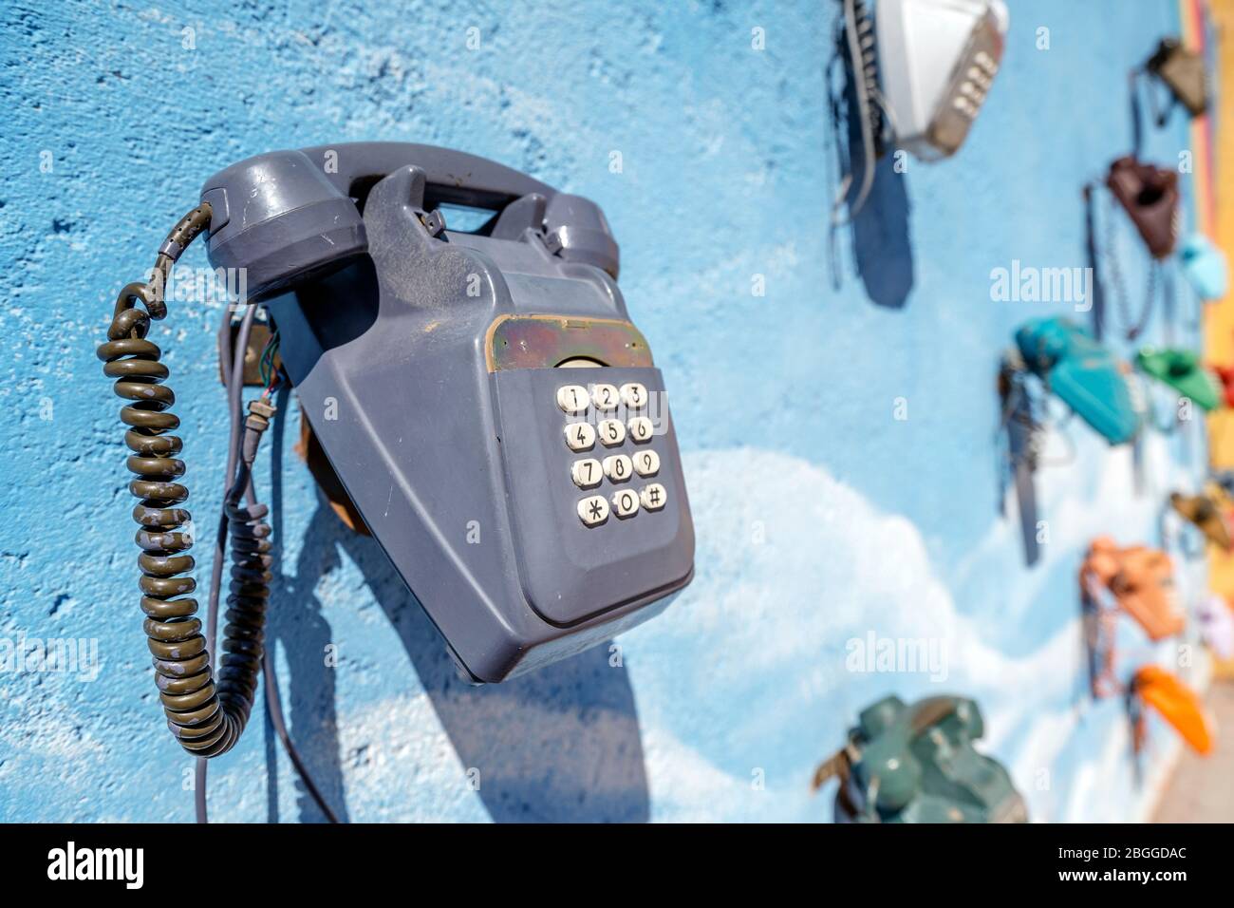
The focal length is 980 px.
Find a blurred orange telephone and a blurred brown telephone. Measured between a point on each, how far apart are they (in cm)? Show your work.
Blurred orange telephone: pixel (1136, 584), depth ≈ 129.0 cm
Blurred brown telephone: pixel (1148, 201), depth ≈ 139.0 cm
Difference in the image plane ≈ 53.2 cm
Depth difference = 139.0 - 129.0 = 10.0 cm
Distance = √(difference in the image plane² + depth difference²) = √(53.2² + 10.0²) = 54.1 cm
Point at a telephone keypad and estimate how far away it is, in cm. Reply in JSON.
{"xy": [615, 461], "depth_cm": 43.7}
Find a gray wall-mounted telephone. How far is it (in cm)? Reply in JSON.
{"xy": [472, 388], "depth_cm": 40.3}
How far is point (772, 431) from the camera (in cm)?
77.5
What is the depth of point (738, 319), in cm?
74.4
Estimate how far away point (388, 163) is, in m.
0.47
